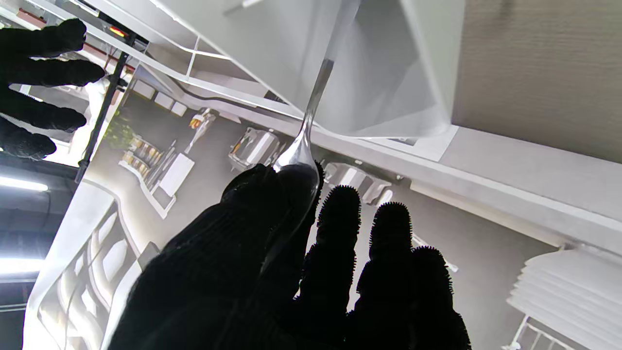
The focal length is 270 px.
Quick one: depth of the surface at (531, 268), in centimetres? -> roughly 26 cm
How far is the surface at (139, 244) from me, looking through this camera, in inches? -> roughly 24 in
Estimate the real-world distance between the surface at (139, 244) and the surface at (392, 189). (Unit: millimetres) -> roughly 571 mm
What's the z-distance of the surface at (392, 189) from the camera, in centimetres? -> roughly 36 cm
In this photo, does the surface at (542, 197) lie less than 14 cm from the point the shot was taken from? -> no
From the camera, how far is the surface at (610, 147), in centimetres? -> roughly 24 cm
